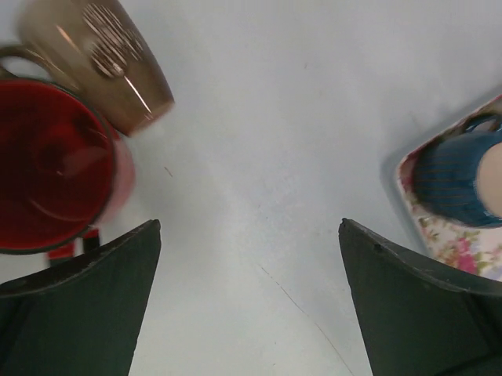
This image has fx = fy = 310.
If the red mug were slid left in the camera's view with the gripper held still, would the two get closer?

no

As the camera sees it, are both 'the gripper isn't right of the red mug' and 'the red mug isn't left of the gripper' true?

no

